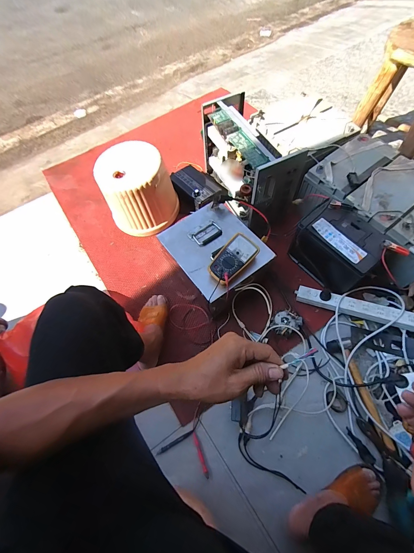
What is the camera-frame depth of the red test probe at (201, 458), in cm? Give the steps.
Edges: (194, 431), (208, 478)
Physical size across the view: about 14.3 cm
Size in the image = sqrt((208 - 194)^2 + (478 - 431)^2) = 49 px
Focal length: about 260 px
Distance = focal length * physical size / size in the image = 260 * 14.3 / 49 = 75.9 cm
